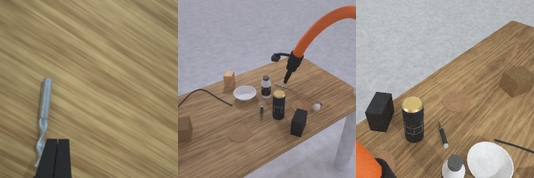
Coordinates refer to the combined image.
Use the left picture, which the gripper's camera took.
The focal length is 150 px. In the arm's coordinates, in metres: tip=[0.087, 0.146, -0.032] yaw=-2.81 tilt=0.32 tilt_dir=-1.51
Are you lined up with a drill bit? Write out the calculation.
Drill bit: at (43, 116)
Where the gripper would land: (58, 135)
Gap right in the picture ~ -0.014 m
Gap up in the picture ~ 0.022 m
Picture right, in the arm's axes = (cos(yaw), sin(yaw)) = (cos(-2.81), sin(-2.81)) = (-0.946, -0.326)
Picture up, in the arm's axes = (-sin(yaw), cos(yaw)) = (0.326, -0.946)
Move = gap right * picture right + gap up * picture up = -0.014 * (-0.946, -0.326) + 0.022 * (0.326, -0.946) = (0.020, -0.016) m
New position = tip + move = (0.087, 0.146) + (0.020, -0.016) = (0.107, 0.130) m
Length of the move = sqrt(0.020**2 + (-0.016)**2) = 0.026 m
Lined up (within 0.02 m)? 0.026 >= 0.02, so no
